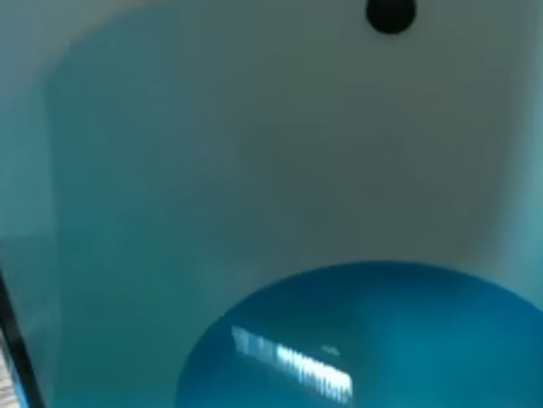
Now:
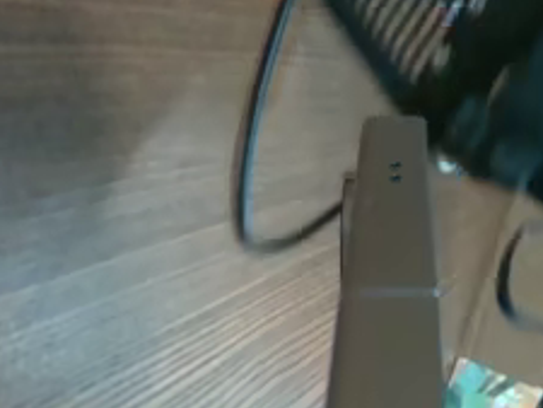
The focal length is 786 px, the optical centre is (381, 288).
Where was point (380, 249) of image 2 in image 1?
moved
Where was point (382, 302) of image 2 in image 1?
moved
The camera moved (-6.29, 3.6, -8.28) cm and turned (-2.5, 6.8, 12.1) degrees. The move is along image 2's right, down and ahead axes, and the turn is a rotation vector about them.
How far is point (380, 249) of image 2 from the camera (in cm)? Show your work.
Same point in image 1: it moved, so can't triangulate
Depth ≈ 9.6 cm
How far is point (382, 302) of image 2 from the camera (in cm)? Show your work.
Same point in image 1: it moved, so can't triangulate
Depth ≈ 8.8 cm
